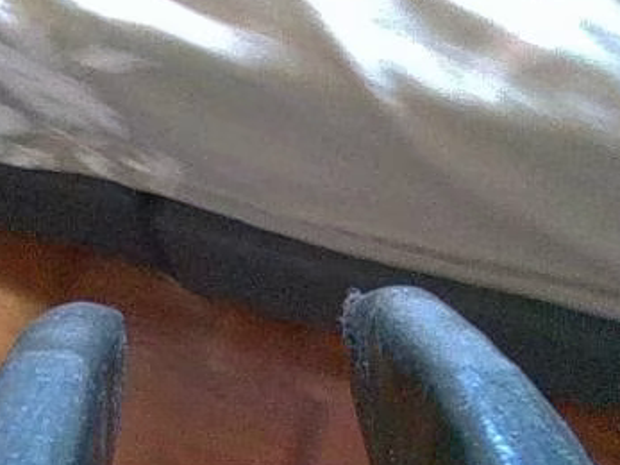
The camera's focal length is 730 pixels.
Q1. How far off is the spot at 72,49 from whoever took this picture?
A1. 31.5 cm

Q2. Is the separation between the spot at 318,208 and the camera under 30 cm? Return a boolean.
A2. false

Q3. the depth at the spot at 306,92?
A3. 32.2 cm

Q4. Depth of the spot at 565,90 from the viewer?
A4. 29.9 cm

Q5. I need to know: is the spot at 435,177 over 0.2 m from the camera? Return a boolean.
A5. true

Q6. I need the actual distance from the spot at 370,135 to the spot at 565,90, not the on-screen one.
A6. 8.3 cm

